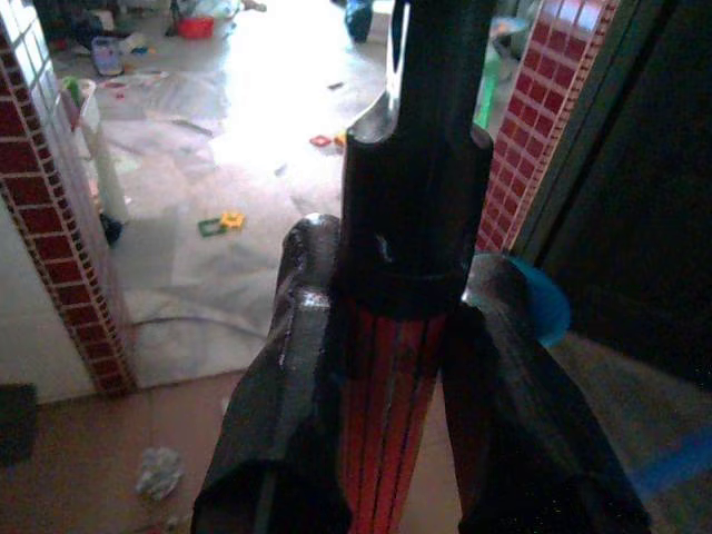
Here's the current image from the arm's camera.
Query: Relative to the camera, is the spot at pixel (125, 412) nearer than the spot at pixel (409, 427)?
A: No
B: Yes
Result: A
Query: quick check: the spot at pixel (483, 257) or the spot at pixel (474, 308) closer to cam?
A: the spot at pixel (483, 257)
B: the spot at pixel (474, 308)
Result: B
Query: distance camera the spot at pixel (452, 206)
A: 13cm
B: 7cm
Result: B
Query: The spot at pixel (537, 72) — depth?
A: 814cm
B: 394cm
C: 190cm
D: 92cm
Result: D
